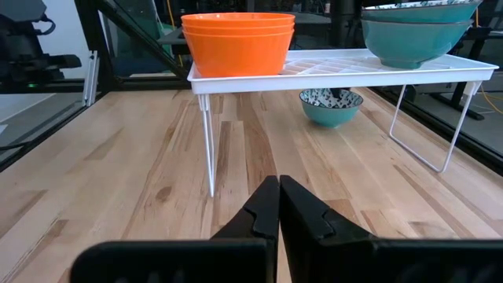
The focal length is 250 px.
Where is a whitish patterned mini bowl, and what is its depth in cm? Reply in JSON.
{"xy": [331, 109], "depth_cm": 45.6}
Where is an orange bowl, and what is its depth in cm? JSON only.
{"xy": [228, 55], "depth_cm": 25.4}
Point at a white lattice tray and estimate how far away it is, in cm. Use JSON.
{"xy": [301, 75], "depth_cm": 26.5}
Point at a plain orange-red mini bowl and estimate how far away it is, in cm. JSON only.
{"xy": [262, 31], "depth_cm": 25.3}
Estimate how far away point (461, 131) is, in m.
0.454
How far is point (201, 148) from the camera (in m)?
0.437
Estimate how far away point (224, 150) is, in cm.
42.8
